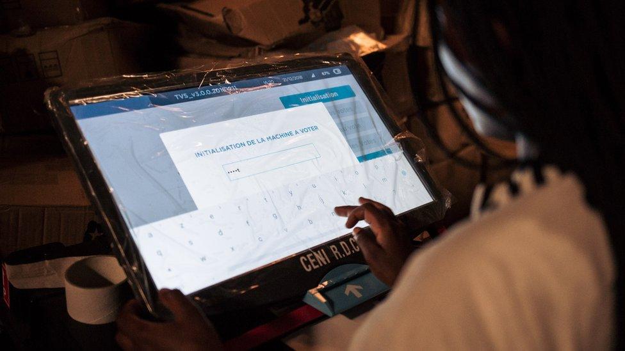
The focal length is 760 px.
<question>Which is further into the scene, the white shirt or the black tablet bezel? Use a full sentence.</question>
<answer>When the white shirt and the black tablet bezel are compared by camera distance, the farther is the black tablet bezel.</answer>
